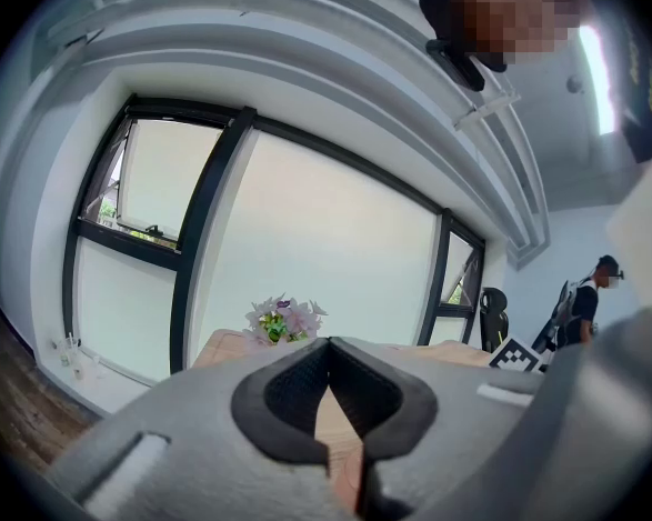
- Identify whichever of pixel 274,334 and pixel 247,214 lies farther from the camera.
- pixel 247,214
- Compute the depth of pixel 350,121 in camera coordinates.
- about 70.0 cm
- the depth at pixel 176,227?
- about 70.6 cm
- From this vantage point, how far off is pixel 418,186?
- about 108.9 cm
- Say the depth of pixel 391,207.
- about 112.2 cm
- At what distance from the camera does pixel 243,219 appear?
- about 81.8 cm
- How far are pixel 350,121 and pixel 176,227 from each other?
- about 104.8 cm
